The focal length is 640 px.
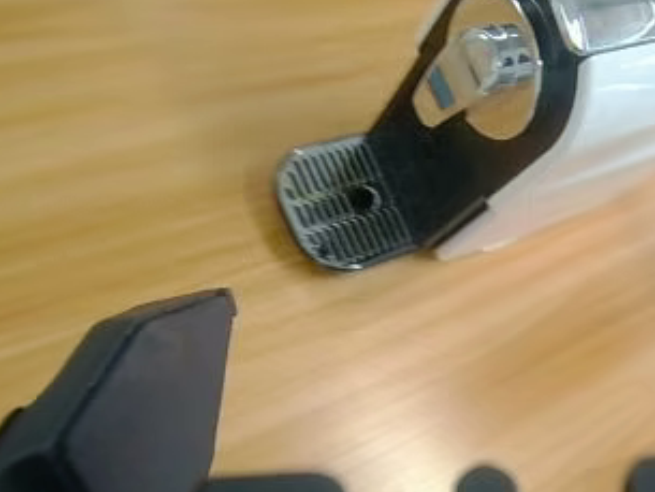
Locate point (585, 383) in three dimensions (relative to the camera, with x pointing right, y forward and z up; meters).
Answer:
(0.197, 0.459, -0.104)

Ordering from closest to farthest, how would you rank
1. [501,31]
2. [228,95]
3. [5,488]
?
1. [5,488]
2. [501,31]
3. [228,95]

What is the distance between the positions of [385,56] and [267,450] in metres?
0.296

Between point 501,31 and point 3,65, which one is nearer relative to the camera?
point 501,31

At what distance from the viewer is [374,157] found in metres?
0.433

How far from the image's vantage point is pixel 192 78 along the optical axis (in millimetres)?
443

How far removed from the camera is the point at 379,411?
0.404 metres

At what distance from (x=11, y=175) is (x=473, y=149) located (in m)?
0.247

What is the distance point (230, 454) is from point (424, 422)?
0.124m

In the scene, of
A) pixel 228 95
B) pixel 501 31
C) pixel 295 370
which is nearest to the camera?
pixel 501 31

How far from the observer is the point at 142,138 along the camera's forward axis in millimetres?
419

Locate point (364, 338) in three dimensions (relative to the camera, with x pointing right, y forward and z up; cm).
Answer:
(2.3, 41.8, -6.0)

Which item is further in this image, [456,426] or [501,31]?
[456,426]

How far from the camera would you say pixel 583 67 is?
268 millimetres

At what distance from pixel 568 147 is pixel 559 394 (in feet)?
0.762

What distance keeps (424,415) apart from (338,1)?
1.000ft

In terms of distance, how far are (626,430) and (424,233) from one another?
233 millimetres

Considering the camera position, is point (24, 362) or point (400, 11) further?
point (400, 11)

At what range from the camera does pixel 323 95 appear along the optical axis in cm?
46.9

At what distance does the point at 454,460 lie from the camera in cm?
40.7

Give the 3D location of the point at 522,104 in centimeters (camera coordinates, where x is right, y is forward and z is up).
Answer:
(8.8, 28.9, 6.5)

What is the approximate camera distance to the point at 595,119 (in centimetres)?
28.2

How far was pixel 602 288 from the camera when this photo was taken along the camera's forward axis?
49.4cm
